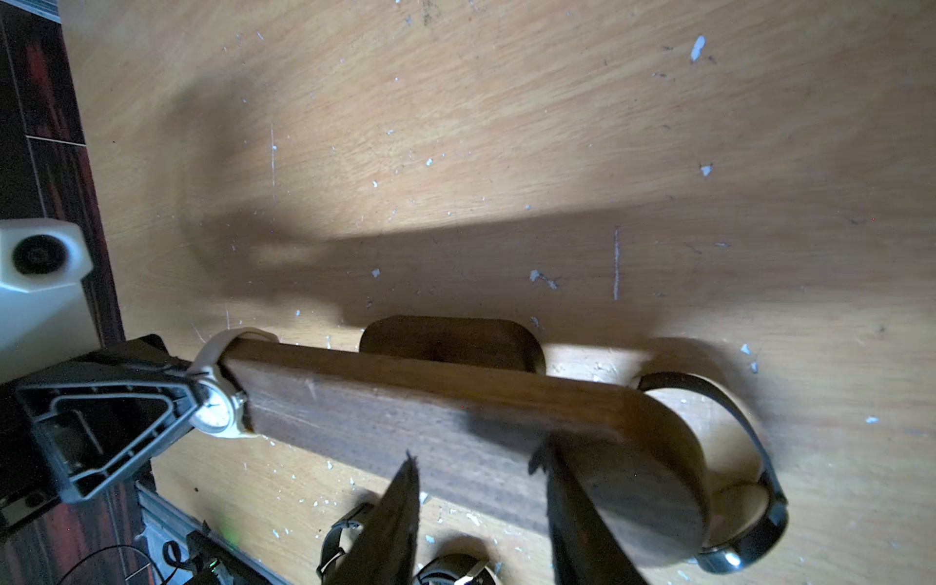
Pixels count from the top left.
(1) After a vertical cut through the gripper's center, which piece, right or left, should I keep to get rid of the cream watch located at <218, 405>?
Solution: right
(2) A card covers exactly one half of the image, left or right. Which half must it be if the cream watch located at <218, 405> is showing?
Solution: right
